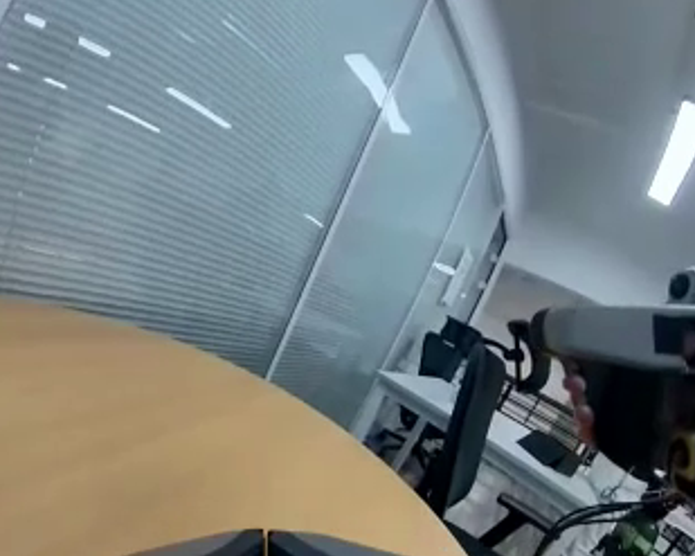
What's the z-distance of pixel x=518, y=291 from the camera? 4167 millimeters
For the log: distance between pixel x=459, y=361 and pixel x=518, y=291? 2312 millimeters
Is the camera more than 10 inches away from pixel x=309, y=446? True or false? true
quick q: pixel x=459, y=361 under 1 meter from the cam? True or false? false
